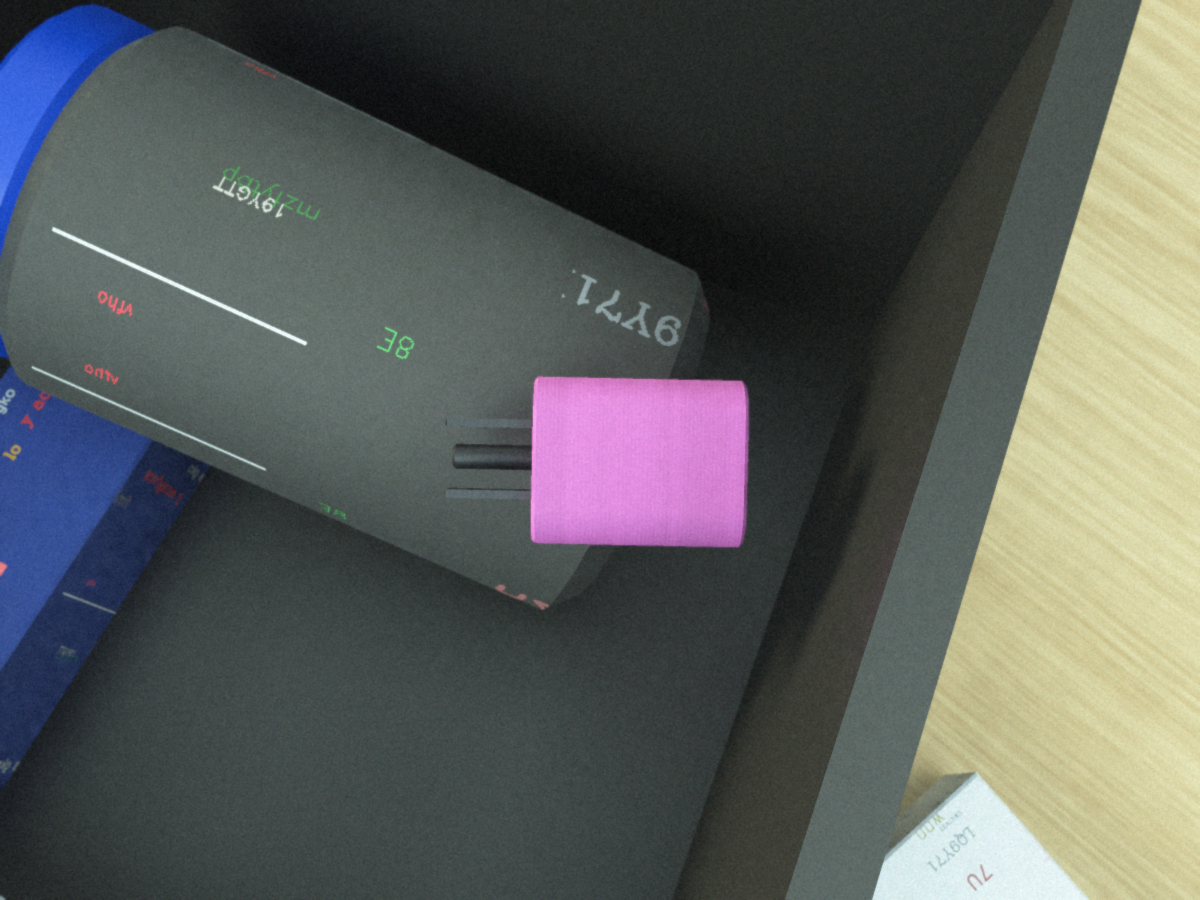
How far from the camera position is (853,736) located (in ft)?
0.467

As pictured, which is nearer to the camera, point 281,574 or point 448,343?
point 448,343

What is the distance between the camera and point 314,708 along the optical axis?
12.10 inches

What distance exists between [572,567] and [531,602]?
0.025 metres

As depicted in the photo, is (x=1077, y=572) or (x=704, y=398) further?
(x=1077, y=572)

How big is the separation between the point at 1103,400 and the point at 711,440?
18.9 centimetres

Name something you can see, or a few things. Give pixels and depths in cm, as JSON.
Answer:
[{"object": "charger", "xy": [625, 461], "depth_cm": 19.6}]

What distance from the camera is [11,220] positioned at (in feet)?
0.733

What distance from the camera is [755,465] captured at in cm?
32.7

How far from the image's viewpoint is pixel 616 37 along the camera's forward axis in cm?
25.1

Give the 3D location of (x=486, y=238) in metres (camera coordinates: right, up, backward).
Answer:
(-0.023, 0.043, -0.235)

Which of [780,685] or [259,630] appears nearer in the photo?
[780,685]

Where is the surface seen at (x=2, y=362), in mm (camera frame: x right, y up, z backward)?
(-176, 26, -337)

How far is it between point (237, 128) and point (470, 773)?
0.171 metres

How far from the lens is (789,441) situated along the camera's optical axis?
12.94 inches

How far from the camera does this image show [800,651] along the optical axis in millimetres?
214

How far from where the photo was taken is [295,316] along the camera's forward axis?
0.224m

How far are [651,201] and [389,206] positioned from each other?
0.330ft
